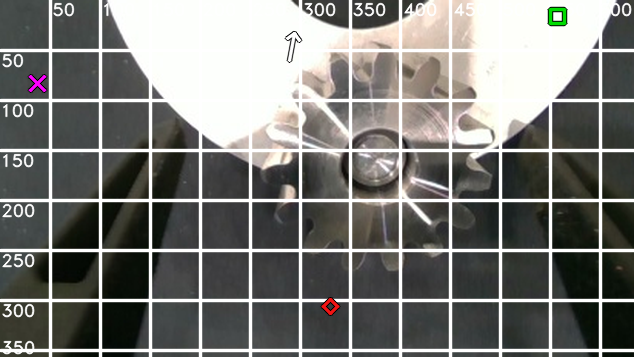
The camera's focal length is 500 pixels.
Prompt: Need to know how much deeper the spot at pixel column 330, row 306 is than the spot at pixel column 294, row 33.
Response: By about 2.9 centimetres.

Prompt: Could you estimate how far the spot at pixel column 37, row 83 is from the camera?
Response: I'd estimate 14.4 centimetres.

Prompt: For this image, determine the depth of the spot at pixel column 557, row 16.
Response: The spot at pixel column 557, row 16 sits about 13.4 centimetres away.

